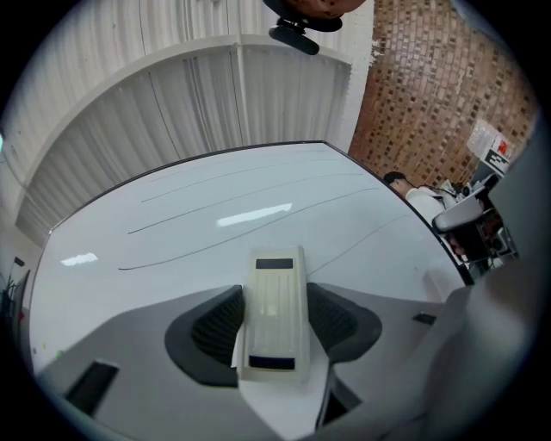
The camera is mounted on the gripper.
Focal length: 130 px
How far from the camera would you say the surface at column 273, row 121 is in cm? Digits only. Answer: 146.6
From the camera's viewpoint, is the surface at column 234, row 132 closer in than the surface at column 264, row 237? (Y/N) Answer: N
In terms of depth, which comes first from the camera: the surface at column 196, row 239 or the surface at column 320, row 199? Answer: surface at column 196, row 239
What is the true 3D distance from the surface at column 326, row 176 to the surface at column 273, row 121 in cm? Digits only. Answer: 165.8
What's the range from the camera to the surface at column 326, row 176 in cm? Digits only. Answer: 28.9
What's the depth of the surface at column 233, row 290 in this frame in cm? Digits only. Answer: 8.4
